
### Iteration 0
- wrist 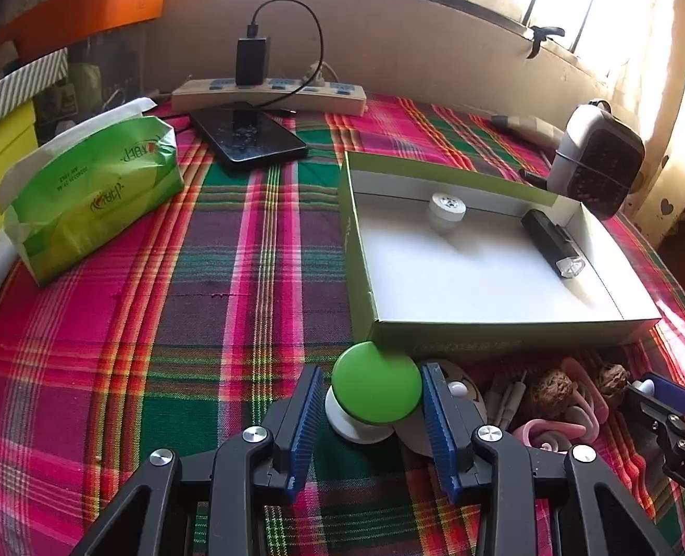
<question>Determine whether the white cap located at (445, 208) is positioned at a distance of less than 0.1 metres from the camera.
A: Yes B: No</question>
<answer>B</answer>
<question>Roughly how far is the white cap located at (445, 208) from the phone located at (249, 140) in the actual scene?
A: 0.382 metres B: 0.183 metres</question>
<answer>B</answer>
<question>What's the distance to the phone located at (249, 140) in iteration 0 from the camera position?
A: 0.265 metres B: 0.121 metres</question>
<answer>A</answer>

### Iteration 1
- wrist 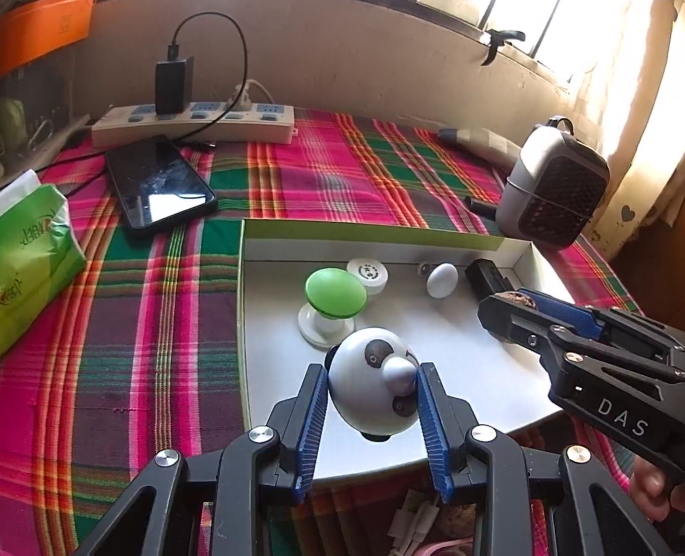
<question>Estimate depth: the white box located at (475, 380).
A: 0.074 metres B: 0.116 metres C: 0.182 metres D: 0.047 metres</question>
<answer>C</answer>
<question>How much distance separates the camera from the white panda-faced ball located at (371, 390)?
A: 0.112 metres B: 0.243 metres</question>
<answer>A</answer>
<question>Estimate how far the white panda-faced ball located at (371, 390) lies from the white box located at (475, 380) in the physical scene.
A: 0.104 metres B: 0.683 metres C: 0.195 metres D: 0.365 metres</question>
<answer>A</answer>

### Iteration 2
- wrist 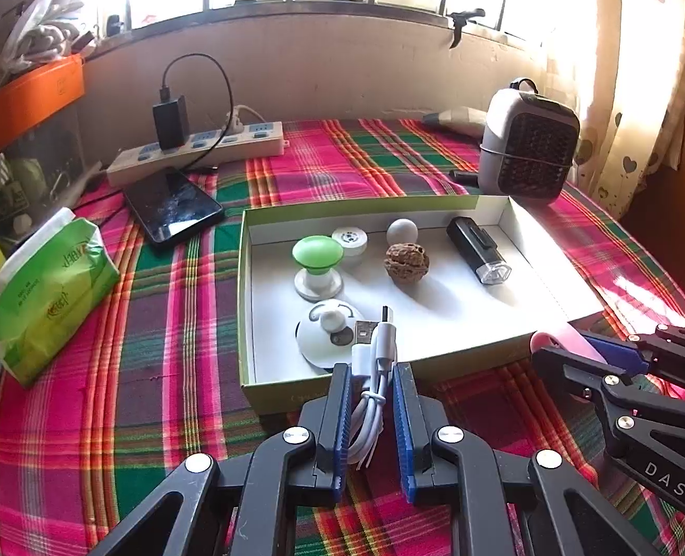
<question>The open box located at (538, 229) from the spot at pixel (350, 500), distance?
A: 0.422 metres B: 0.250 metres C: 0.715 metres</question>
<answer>B</answer>
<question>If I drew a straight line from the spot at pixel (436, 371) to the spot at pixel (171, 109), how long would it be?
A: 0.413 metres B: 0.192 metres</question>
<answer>A</answer>
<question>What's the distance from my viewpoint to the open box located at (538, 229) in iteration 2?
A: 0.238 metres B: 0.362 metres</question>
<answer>A</answer>
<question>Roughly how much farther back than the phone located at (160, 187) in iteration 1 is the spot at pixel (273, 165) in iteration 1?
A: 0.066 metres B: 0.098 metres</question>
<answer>A</answer>

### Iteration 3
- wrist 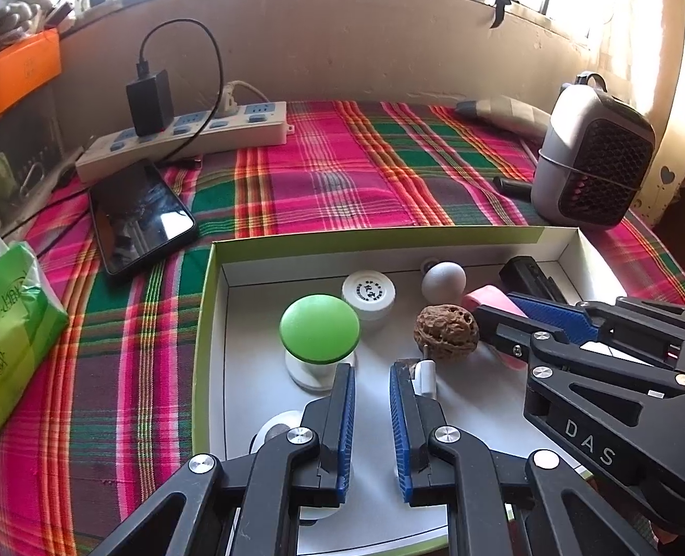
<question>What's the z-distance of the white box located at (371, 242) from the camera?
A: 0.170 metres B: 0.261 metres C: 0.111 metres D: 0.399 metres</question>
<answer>A</answer>
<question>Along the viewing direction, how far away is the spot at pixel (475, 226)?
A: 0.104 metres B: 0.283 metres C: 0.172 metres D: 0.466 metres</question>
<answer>C</answer>
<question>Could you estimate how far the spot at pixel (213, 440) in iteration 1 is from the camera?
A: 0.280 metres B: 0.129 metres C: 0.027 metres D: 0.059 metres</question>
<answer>B</answer>
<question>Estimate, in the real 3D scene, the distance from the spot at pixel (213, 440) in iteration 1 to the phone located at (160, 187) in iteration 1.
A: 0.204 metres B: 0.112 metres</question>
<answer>A</answer>
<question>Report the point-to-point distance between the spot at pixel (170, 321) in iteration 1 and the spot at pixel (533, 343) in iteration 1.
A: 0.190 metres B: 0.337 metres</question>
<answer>A</answer>
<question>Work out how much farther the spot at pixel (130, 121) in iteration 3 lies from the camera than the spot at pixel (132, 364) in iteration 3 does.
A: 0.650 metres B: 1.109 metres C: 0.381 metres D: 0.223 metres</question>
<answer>D</answer>
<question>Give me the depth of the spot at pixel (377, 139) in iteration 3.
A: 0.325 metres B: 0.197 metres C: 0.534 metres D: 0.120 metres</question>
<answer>A</answer>
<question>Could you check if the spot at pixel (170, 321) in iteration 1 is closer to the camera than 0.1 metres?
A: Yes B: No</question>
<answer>B</answer>
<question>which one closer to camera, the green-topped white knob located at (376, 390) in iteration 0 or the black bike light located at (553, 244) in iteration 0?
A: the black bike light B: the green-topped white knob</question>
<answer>B</answer>
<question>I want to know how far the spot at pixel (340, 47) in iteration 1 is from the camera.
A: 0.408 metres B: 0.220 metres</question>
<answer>A</answer>
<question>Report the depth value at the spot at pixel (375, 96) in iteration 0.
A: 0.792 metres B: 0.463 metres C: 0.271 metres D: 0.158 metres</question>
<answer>B</answer>
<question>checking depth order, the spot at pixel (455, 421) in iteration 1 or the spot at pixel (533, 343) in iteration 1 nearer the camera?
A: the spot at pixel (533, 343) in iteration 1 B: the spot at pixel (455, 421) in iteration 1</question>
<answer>B</answer>
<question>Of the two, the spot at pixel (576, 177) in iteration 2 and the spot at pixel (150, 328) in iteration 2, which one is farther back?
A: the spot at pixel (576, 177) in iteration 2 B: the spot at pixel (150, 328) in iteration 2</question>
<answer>A</answer>
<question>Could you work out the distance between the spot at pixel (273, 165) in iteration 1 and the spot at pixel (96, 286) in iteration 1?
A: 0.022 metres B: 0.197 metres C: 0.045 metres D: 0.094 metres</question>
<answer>B</answer>
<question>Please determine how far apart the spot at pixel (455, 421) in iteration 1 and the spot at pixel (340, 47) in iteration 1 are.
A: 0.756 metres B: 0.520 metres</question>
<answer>B</answer>
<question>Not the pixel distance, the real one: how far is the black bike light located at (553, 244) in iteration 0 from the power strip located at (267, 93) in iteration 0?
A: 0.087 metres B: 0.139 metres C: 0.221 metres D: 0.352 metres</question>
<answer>D</answer>
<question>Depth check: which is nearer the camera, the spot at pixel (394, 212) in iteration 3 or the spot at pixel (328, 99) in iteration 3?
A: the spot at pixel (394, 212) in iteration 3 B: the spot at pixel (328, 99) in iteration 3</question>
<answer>A</answer>
